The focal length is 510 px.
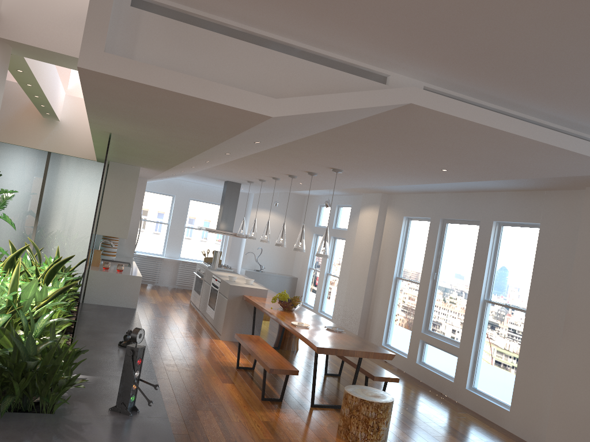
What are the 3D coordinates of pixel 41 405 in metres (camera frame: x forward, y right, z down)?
(3.23, -1.60, 1.17)

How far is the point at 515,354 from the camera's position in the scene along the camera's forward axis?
19.2ft

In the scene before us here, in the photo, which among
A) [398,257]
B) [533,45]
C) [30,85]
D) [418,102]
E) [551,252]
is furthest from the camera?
[398,257]

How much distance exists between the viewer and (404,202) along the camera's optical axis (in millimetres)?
8397

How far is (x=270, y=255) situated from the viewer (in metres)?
12.3

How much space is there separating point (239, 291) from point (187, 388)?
2539mm

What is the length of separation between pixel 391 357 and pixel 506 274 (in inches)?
80.0

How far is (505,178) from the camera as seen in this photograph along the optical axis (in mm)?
4429

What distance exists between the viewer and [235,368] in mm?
6217

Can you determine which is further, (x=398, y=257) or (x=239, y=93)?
(x=398, y=257)

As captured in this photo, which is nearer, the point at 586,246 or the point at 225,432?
the point at 225,432

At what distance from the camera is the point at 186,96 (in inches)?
91.9

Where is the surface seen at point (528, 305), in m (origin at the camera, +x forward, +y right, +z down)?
(5.68, 2.60, 0.95)

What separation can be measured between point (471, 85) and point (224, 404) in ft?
12.1

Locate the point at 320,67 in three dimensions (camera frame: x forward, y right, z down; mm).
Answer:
(2665, 131, -804)

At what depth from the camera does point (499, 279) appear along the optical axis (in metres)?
6.31

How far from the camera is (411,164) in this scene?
454 centimetres

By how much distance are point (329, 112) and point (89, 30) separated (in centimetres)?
116

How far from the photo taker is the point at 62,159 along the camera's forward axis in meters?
7.14

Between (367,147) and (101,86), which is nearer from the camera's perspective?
(101,86)

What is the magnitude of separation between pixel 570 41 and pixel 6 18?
9.90 ft

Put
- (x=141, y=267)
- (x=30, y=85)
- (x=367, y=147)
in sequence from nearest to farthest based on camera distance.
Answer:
(x=367, y=147) < (x=30, y=85) < (x=141, y=267)

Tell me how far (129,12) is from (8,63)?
1.34m
